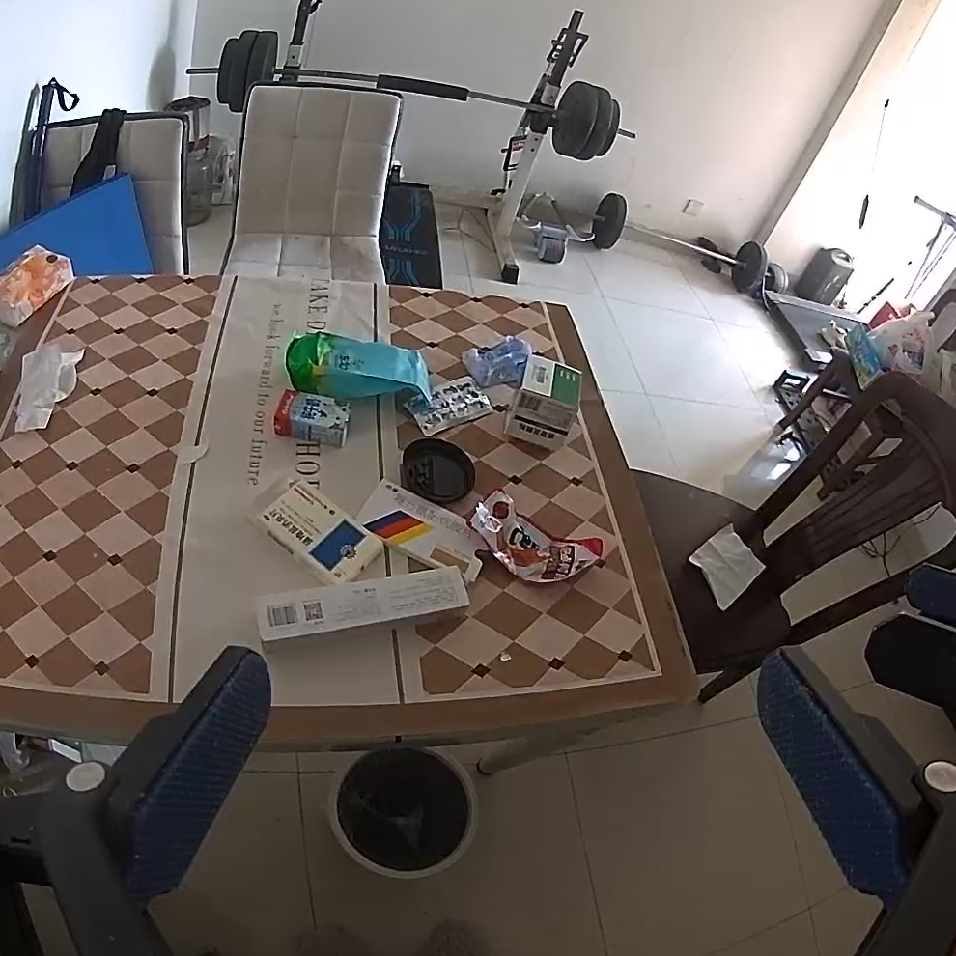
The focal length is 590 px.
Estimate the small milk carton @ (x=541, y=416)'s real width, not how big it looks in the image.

7.3cm

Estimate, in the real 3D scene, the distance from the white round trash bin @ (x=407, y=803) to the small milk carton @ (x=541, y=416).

76.8cm

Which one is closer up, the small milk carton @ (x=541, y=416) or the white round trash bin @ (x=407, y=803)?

The small milk carton

